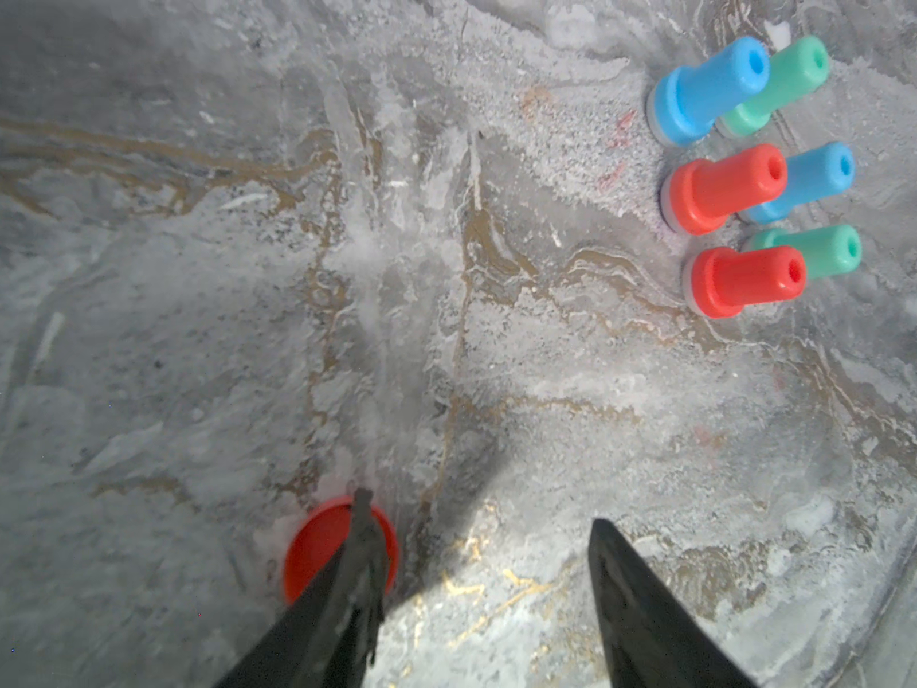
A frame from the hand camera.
Do I correct left or right to get aligned with the stamps?
I'd say right.
Give the vertical distance between the gripper's pointing direction and the stamps in the hand-mounted camera view. [inches] A rough figure will do.
Approximately 3 inches up.
Tell me whether the jaws would still fall short of the stamps once pushed 5.5 inches along their axis. Answer yes or no.
No
